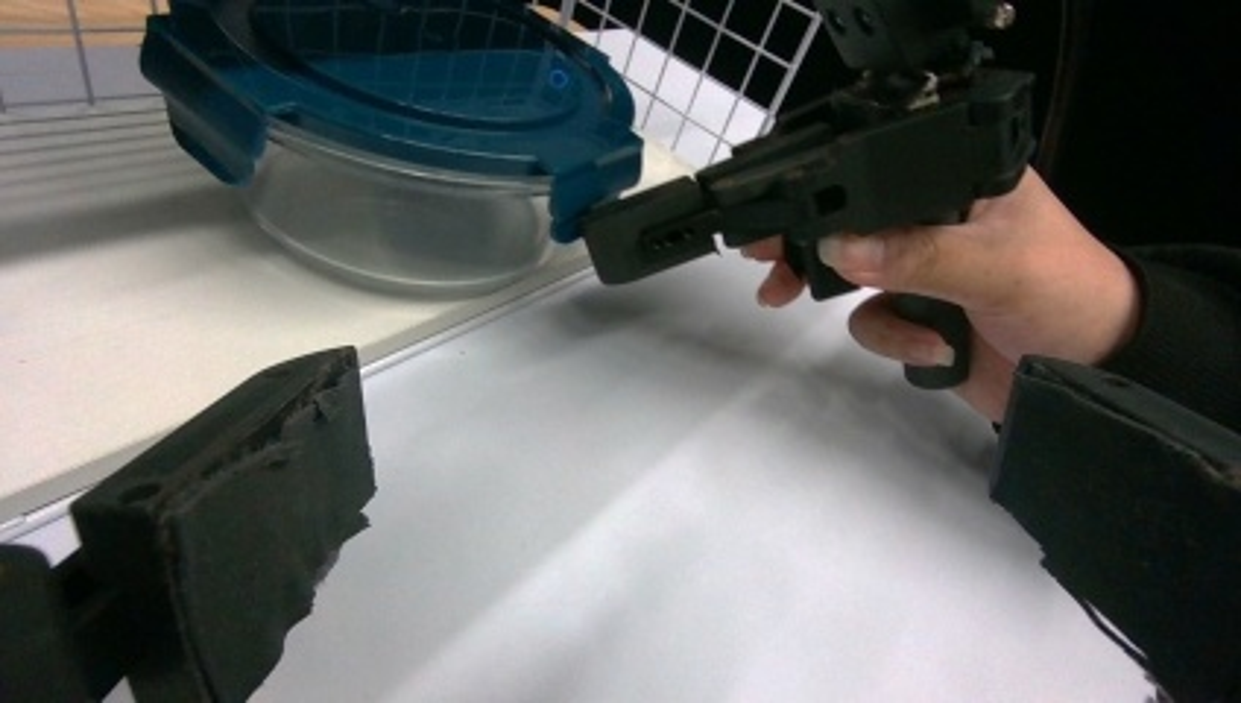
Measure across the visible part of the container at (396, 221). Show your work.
True size ≈ 14.8 cm
Edges: (182, 146), (645, 146)
Apparent size = 645 - 182 = 463 px
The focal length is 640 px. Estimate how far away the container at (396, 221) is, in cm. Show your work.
Depth = focal length * true size / apparent size = 640 * 14.8 / 463 = 20.5 cm
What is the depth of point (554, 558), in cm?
18.8
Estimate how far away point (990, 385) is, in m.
0.246
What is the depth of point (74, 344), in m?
0.170
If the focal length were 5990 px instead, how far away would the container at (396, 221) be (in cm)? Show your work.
Depth = focal length * true size / apparent size = 5990 * 14.8 / 463 = 191.5 cm
